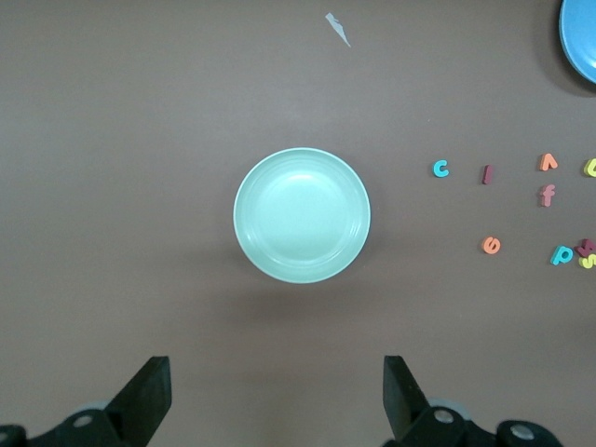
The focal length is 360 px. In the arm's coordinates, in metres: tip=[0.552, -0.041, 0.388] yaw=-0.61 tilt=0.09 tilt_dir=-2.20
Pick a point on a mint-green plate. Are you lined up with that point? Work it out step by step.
Mint-green plate: pixel (301, 207)
Where the gripper would land: (294, 223)
Error right in the image ≈ 0.011 m
Error up in the image ≈ 0.024 m
Image right, in the arm's axes = (cos(yaw), sin(yaw)) = (cos(-0.61), sin(-0.61)) = (0.820, -0.573)
Image up, in the arm's axes = (-sin(yaw), cos(yaw)) = (0.573, 0.820)
Move = error right × image right + error up × image up = 0.011 × (0.820, -0.573) + 0.024 × (0.573, 0.820) = (0.023, 0.013) m
Goal = tip + move = (0.552, -0.041) + (0.023, 0.013) = (0.575, -0.028) m
Distance to move = √(0.023² + 0.013²) = 0.026 m
Lined up (within 0.02 m)? 0.026 ≥ 0.02, so no
